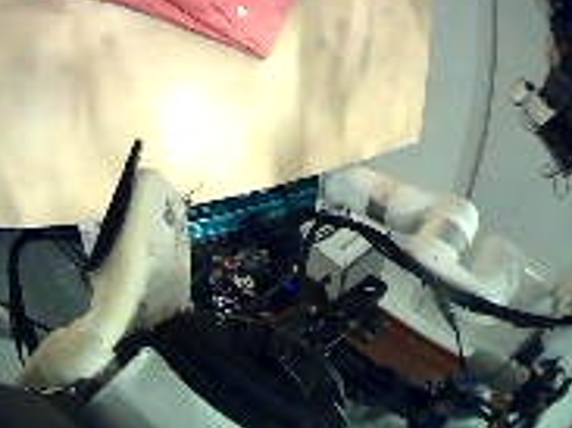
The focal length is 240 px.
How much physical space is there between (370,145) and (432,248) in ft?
0.977

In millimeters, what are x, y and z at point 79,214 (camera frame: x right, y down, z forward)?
(-254, 27, 247)

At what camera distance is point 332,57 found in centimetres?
34.1

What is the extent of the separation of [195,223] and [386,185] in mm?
361

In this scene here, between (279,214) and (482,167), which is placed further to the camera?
(482,167)

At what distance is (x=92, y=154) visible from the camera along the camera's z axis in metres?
0.220

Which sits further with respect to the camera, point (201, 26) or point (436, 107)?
point (436, 107)

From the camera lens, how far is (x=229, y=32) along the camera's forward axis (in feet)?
0.672

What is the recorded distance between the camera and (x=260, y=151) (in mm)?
355

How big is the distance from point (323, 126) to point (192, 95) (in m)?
0.244

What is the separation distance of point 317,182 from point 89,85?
1.520 feet

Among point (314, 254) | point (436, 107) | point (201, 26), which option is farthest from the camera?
point (314, 254)

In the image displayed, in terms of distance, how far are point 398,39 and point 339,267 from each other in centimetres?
107.4

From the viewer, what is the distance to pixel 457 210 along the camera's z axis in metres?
0.344

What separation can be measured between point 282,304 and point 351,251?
0.656 m

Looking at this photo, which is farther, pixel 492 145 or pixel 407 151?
pixel 407 151

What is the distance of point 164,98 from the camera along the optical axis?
0.233 meters

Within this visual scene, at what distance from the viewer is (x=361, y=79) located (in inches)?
16.05

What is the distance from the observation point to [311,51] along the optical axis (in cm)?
31.0

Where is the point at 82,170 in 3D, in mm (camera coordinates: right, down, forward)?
(-235, -27, 223)

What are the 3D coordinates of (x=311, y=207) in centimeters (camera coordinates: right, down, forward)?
(5.7, -1.3, 56.6)

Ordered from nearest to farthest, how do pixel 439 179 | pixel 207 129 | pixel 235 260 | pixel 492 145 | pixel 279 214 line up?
pixel 207 129
pixel 279 214
pixel 235 260
pixel 492 145
pixel 439 179

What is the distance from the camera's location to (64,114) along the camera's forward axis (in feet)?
0.584
